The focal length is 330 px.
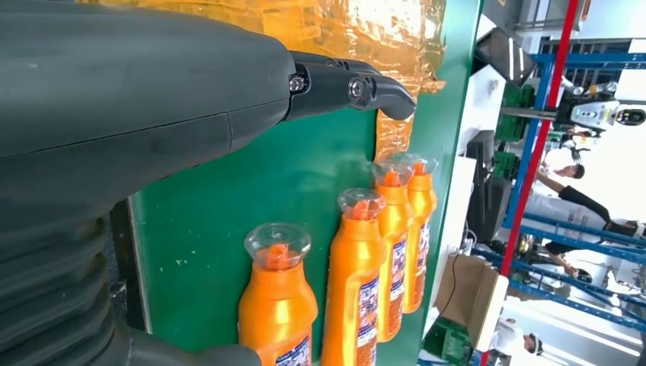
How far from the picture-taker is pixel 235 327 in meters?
0.320
